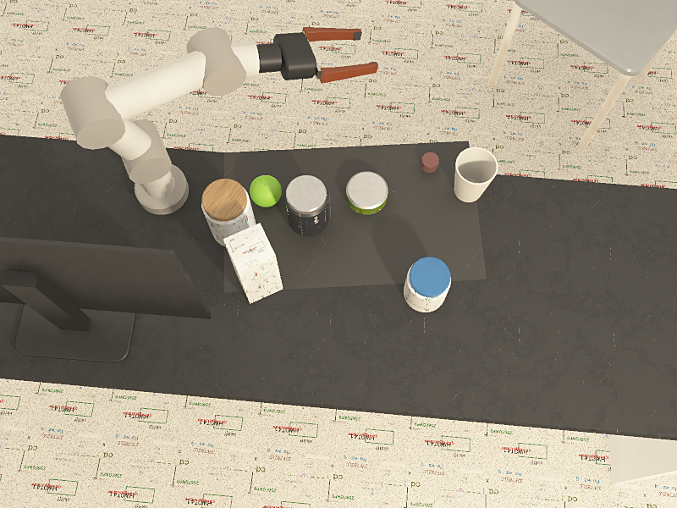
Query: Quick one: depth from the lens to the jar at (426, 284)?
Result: About 136 cm from the camera.
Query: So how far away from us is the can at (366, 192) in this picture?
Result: Approximately 151 cm.
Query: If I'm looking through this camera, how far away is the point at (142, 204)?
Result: The point at (142, 204) sits about 150 cm away.
